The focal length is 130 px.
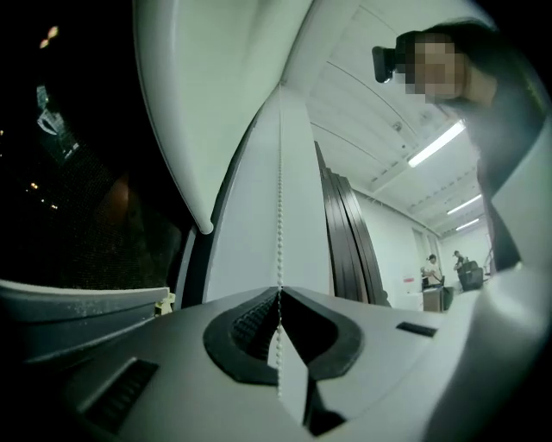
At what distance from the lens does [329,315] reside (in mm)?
58

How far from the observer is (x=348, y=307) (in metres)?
0.062

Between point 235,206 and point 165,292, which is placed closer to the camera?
point 165,292

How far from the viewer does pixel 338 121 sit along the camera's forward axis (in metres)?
1.206

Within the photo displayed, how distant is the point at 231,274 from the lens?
20.6 cm

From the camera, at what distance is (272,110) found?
0.488 metres

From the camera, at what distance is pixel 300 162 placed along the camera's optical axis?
38.3cm

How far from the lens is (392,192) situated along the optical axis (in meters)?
2.178

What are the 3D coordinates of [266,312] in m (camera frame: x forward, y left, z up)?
(0.084, 0.007, -0.066)

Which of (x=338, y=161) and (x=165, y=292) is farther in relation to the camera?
(x=338, y=161)

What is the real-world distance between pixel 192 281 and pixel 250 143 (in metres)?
0.369

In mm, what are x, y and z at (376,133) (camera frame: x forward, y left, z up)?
(1241, -1293, 1151)

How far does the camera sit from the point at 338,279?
0.338m

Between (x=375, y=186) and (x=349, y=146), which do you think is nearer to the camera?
(x=349, y=146)

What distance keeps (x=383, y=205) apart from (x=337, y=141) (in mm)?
2209

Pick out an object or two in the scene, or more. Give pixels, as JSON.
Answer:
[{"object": "taut strand", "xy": [279, 198]}, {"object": "window", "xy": [95, 216]}]

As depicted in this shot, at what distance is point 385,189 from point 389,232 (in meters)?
0.953

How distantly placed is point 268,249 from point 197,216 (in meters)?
0.139
